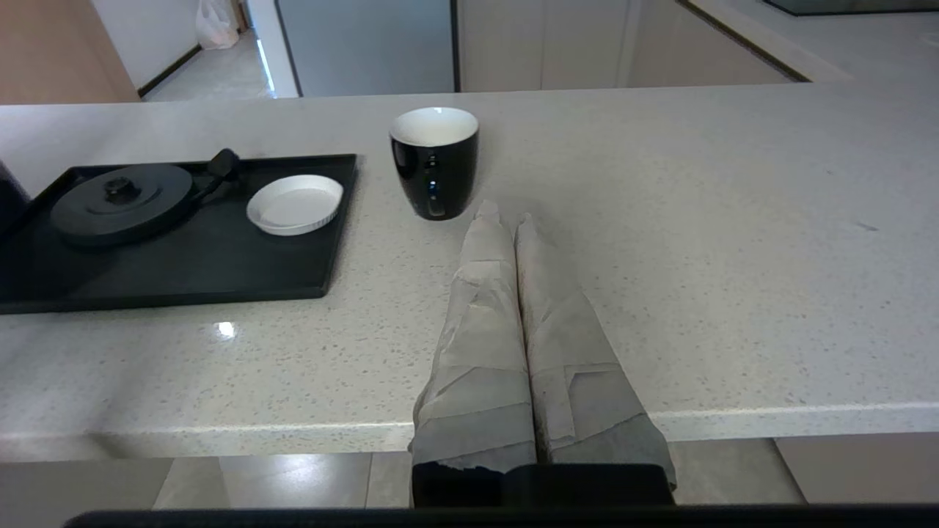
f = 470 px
Actual length of the small black cup, please. I need it in inches. Digits only.
Answer:
4.9
Not the length, the width: how wide is the small black cup in inches? Digits only.
Answer:
3.2
Give the 3D distance separating the small black cup near (435, 133) and the tray near (210, 261). I need it in inches. Digits only.
Answer:
10.3
